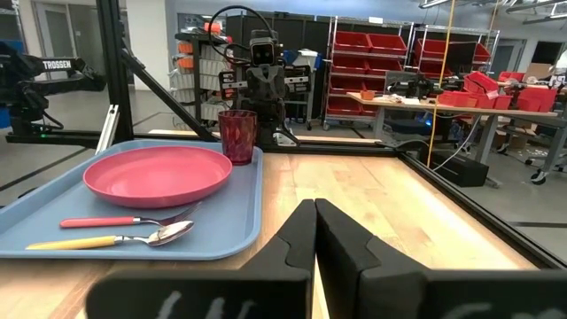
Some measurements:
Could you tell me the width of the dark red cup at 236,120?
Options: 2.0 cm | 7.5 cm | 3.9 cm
7.5 cm
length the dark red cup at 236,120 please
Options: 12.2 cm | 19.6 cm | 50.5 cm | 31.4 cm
12.2 cm
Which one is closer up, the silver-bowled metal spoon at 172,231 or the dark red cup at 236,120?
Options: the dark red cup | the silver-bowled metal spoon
the silver-bowled metal spoon
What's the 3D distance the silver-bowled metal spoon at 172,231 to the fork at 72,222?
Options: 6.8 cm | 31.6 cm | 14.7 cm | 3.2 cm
14.7 cm
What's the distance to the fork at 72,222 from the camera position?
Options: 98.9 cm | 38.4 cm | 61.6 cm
38.4 cm
